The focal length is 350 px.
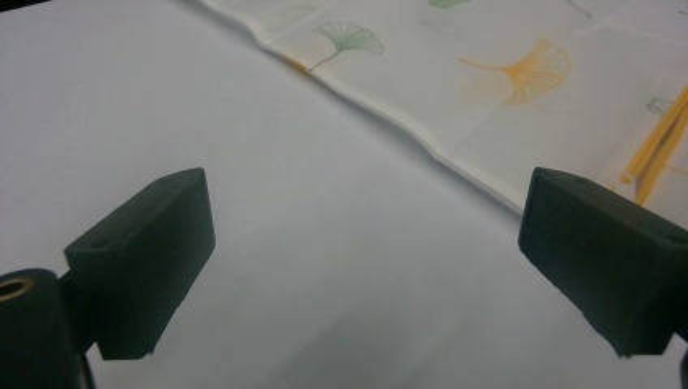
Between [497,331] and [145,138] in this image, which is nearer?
[497,331]

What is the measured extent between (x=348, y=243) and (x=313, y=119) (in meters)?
0.091

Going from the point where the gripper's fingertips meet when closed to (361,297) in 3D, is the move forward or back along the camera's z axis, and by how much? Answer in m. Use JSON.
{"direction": "forward", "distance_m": 0.029}

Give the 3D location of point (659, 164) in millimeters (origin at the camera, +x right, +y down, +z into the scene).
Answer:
(160, -15, 177)

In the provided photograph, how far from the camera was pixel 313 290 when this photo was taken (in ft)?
0.458

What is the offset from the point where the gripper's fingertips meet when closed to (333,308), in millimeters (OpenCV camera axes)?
(-9, 48, 27)

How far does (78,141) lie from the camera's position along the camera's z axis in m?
0.201

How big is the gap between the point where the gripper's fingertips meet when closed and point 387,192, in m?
0.067

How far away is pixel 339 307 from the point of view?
0.135 metres

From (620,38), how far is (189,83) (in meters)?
0.324

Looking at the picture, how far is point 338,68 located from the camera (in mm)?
237

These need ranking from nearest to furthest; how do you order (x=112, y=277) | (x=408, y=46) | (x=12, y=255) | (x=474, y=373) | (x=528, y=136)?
(x=112, y=277)
(x=474, y=373)
(x=12, y=255)
(x=528, y=136)
(x=408, y=46)

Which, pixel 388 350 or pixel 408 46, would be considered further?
pixel 408 46

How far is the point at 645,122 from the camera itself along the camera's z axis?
20.0 cm

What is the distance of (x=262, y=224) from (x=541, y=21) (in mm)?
272

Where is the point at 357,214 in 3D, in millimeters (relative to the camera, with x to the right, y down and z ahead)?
(6, 9, 164)

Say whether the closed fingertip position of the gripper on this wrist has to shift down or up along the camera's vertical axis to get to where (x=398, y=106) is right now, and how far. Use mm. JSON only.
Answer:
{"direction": "up", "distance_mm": 48}

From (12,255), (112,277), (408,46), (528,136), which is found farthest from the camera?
(408,46)

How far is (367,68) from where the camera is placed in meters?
0.235

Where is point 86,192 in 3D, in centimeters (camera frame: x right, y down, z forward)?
(-13.0, -0.1, 17.7)

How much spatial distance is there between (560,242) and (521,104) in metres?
0.153

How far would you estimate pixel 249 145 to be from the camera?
197mm

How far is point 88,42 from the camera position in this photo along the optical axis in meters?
0.280

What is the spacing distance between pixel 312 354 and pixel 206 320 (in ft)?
0.140

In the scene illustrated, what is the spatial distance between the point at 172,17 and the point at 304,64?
15.6 centimetres

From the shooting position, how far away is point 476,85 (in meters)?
0.218

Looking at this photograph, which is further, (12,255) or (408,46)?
(408,46)
